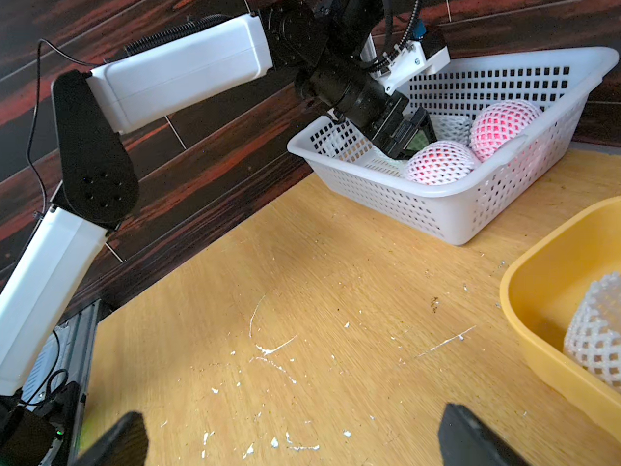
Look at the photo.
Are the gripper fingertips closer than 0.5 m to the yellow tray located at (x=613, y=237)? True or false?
True.
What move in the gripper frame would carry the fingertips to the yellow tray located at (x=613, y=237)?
0.262 m right; 0.031 m down; 0.178 m forward.
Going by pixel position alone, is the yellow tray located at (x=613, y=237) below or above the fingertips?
Above.
